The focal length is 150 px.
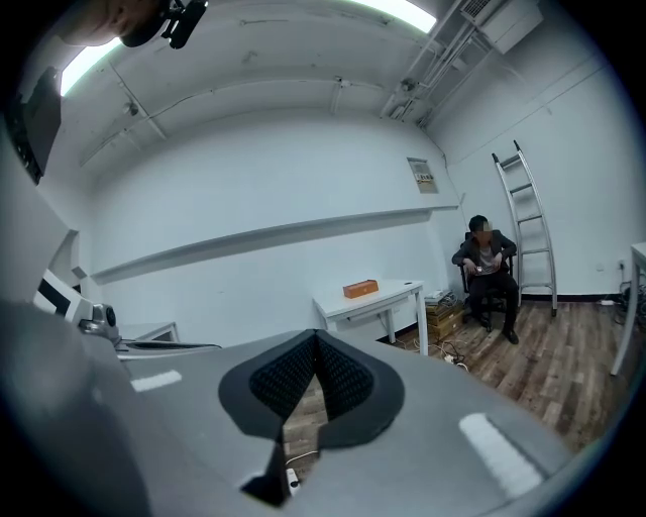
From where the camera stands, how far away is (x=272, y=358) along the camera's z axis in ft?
0.204

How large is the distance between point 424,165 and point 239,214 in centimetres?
264.4

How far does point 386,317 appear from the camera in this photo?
1.600m

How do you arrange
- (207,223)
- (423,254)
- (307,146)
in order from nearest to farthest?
1. (207,223)
2. (307,146)
3. (423,254)

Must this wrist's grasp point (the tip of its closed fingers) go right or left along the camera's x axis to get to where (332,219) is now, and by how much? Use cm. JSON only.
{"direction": "right", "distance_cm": 13.7}

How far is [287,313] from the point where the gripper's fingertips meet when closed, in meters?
1.504

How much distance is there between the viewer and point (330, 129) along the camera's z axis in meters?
1.623

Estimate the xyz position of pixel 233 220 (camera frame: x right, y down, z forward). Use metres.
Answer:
(-0.829, -0.335, 1.325)

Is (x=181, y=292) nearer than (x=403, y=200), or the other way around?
(x=181, y=292)

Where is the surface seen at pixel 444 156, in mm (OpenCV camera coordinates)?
(2120, -1699, 1880)

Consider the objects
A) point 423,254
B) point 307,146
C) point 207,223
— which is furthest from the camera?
point 423,254

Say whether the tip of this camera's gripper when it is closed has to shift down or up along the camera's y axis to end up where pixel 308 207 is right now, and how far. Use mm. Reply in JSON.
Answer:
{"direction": "up", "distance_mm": 529}

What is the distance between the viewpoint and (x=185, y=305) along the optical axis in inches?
50.43

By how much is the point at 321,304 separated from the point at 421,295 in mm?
823

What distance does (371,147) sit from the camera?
1.694 metres

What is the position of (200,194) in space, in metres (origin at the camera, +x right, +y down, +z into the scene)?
(-1.250, -0.639, 1.282)

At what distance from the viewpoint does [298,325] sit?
147.7 cm

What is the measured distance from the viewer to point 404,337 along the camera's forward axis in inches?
62.49

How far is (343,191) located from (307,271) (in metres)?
0.933

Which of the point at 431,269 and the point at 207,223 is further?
the point at 431,269

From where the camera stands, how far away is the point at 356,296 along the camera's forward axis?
115.3cm

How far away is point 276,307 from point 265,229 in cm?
78.2

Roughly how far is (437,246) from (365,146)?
5.495 feet

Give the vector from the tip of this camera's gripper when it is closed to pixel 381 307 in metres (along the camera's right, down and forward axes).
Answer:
(0.448, 0.324, 0.920)

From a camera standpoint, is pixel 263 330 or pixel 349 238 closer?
pixel 263 330

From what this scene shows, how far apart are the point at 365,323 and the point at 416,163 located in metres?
2.349

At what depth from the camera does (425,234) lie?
1892 millimetres
